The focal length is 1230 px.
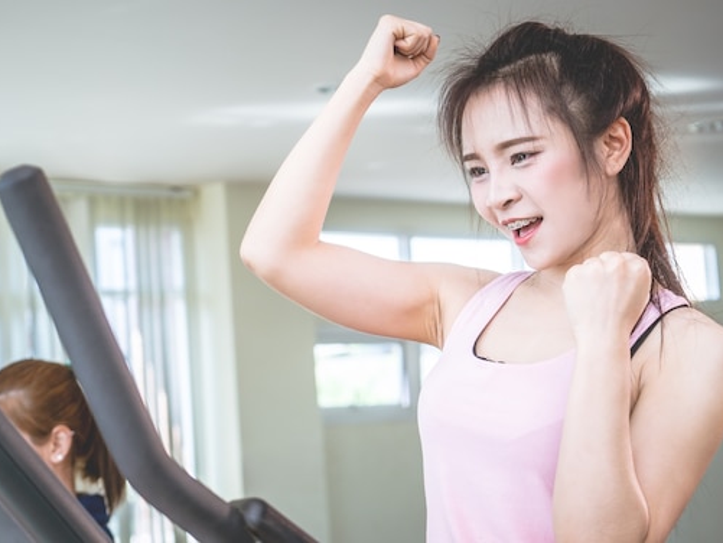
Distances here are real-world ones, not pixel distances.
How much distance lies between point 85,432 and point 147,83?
3221 millimetres

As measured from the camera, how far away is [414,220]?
879 cm

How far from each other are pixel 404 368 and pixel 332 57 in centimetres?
385

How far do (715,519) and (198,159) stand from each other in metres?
5.43

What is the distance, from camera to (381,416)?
8.48 m

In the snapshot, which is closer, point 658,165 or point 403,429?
point 658,165

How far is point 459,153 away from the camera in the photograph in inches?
43.7

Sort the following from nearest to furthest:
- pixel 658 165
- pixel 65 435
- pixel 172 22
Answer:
pixel 658 165 < pixel 65 435 < pixel 172 22

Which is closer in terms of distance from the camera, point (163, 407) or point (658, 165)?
point (658, 165)

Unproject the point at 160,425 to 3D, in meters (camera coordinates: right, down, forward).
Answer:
(-1.25, 0.96, 7.67)

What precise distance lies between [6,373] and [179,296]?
215 inches

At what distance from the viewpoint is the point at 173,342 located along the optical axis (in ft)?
25.8

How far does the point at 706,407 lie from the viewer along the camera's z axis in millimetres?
903

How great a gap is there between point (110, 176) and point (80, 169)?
30cm

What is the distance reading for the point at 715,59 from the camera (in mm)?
5543

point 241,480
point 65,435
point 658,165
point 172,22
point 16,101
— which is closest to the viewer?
point 658,165

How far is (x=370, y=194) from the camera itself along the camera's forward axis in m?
8.40

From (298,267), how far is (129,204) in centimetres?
684

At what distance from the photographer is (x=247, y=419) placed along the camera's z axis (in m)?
7.80

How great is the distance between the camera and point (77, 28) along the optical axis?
4548 millimetres

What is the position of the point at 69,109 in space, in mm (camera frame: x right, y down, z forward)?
(-1362, -758, 5752)

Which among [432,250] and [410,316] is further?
[432,250]

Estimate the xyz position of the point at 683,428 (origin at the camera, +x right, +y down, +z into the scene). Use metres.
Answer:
(0.23, 0.11, 0.89)
